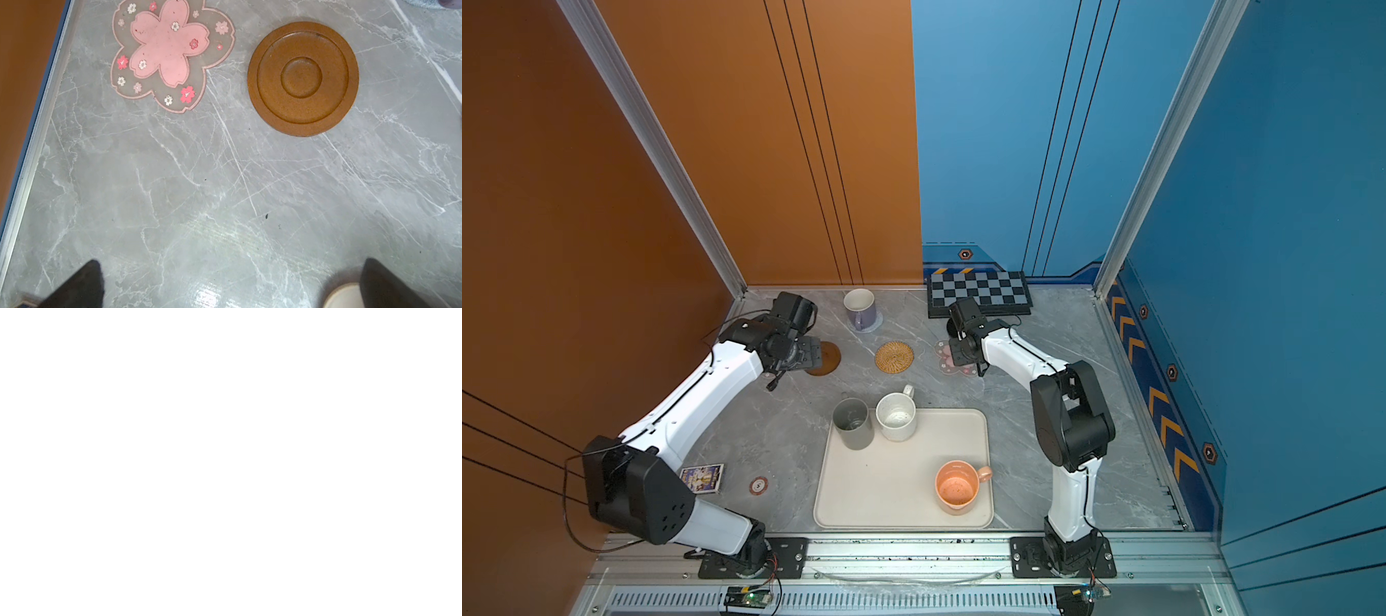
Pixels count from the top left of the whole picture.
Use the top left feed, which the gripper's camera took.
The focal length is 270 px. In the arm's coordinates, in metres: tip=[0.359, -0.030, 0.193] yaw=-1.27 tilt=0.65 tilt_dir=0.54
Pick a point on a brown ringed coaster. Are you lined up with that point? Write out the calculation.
Brown ringed coaster: at (303, 79)
Going straight down, the gripper lands at: (260, 206)
Gap right in the picture: about 0.046 m
Gap up in the picture: about 0.119 m
Picture right, in the arm's axes = (cos(yaw), sin(yaw)) = (cos(-1.27), sin(-1.27)) = (0.296, -0.955)
Picture up, in the arm's axes = (-sin(yaw), cos(yaw)) = (0.955, 0.296)
Move = gap right * picture right + gap up * picture up = 0.046 * (0.296, -0.955) + 0.119 * (0.955, 0.296) = (0.127, -0.009) m
New position = tip + move = (0.359, -0.030) + (0.127, -0.009) = (0.486, -0.039) m
Length of the move = sqrt(0.127^2 + (-0.009)^2) = 0.127 m
Lined up (within 0.02 m)? 0.127 >= 0.02, so no
